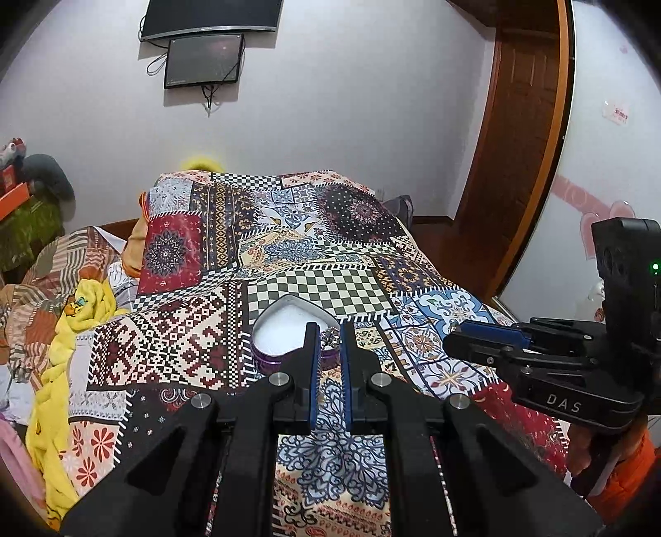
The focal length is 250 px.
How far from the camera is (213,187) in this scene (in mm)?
638

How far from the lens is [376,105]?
1.38m

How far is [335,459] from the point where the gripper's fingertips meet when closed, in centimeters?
13.2

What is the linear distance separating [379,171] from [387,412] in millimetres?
1805

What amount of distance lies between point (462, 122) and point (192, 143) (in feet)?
6.50

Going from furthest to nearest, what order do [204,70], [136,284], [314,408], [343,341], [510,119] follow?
[510,119] > [204,70] > [136,284] > [343,341] > [314,408]

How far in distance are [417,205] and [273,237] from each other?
5.720 ft

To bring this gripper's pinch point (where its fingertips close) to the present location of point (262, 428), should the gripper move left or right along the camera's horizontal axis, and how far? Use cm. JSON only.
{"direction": "left", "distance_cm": 1.9}

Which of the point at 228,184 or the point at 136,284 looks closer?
the point at 136,284

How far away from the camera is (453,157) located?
183.3 cm

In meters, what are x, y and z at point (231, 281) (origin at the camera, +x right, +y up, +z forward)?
(-0.152, -0.024, 0.364)

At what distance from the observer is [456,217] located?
2.13m

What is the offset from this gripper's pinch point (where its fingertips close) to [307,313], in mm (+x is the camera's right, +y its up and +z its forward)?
(-28, -22, 172)

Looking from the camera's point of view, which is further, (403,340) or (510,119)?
(510,119)

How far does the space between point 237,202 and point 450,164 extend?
1.91 meters

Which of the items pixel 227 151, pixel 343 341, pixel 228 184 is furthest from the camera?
pixel 227 151

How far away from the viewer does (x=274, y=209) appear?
66.5 cm

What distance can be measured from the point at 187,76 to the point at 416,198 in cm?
185.8

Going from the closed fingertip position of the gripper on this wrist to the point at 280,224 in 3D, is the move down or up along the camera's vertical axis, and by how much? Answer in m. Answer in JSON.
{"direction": "up", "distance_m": 0.143}

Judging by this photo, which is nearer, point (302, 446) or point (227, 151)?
point (302, 446)

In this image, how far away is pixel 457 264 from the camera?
1.75 meters

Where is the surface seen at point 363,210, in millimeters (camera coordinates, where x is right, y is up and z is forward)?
(100, 173, 781)

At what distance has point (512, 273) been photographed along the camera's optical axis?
1.10 meters

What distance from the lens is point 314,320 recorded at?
11.56 inches

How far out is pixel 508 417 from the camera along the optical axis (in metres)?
0.18

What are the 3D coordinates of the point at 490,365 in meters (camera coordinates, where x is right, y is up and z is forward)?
(0.100, -0.062, 0.127)

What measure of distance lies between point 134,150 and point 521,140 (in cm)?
253.9
